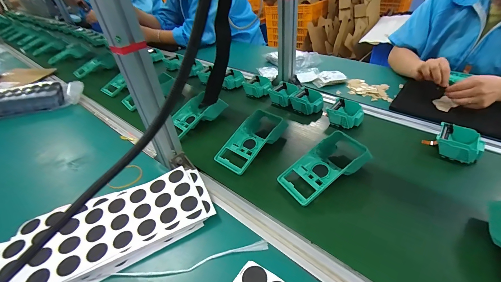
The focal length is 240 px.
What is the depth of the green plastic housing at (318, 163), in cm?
46.9
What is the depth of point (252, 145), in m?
0.524
